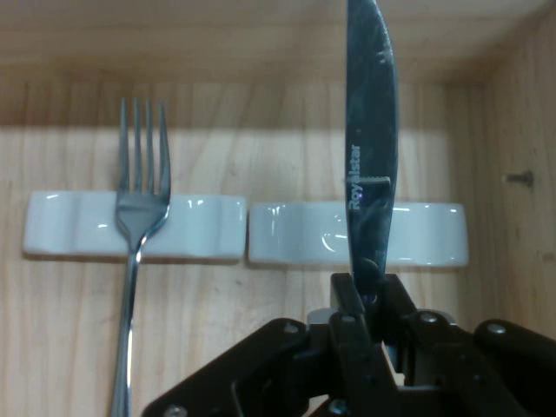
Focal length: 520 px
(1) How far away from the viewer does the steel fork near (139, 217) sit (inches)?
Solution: Approximately 10.5 inches.
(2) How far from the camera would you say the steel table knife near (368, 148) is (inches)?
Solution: Roughly 6.7 inches.
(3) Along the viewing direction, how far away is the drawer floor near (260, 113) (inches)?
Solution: 11.4 inches or so.
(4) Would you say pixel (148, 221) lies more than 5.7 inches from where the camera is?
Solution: yes
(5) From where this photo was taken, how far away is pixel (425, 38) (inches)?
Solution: 9.9 inches, roughly.
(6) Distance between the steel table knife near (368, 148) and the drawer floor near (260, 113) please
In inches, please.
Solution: Approximately 5.1 inches.
